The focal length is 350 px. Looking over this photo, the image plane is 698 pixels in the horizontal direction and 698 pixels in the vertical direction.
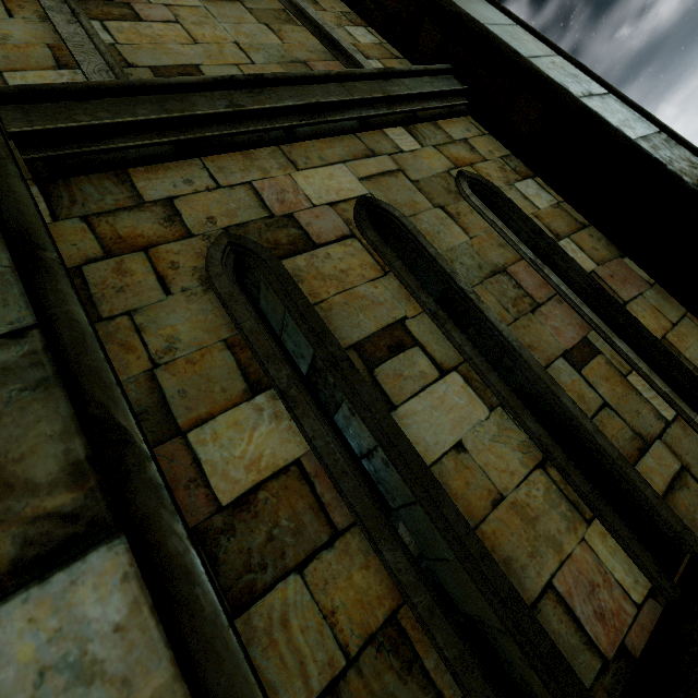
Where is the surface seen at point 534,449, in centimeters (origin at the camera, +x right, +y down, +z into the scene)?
(90, 49, 169)

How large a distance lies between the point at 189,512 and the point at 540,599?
1.38 m

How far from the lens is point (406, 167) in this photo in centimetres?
260

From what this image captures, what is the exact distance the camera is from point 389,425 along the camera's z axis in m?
1.53

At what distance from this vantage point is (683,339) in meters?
2.41

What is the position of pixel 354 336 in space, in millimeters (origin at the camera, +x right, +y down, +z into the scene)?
(30, -63, 1752)

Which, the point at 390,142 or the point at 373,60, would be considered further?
the point at 373,60

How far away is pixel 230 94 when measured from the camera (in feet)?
7.35

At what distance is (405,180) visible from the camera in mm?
2518

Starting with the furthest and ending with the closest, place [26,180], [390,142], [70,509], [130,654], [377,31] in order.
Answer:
1. [377,31]
2. [390,142]
3. [26,180]
4. [70,509]
5. [130,654]

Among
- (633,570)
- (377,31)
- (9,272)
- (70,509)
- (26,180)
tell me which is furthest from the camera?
(377,31)

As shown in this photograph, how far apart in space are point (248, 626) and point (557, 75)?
406 cm

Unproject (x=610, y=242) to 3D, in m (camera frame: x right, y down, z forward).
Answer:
(2.09, -0.85, 2.79)

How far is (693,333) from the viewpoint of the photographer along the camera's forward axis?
2.47 metres

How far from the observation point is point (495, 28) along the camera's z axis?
3.02m

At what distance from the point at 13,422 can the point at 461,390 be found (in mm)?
1633

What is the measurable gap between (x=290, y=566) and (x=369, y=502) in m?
0.35

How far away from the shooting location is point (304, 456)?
1409 mm

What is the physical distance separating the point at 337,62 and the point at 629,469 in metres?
3.79

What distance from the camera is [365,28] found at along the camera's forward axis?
369 centimetres

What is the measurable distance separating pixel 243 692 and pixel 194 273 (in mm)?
1562

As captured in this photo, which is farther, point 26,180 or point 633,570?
point 26,180
